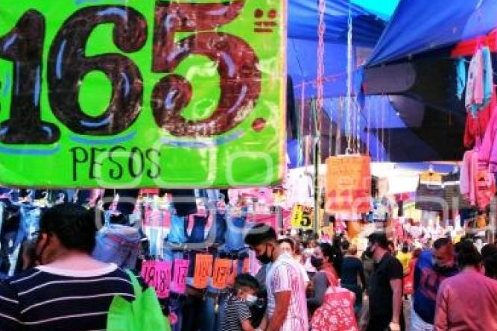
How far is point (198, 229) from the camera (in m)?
7.82
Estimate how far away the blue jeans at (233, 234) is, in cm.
828.1
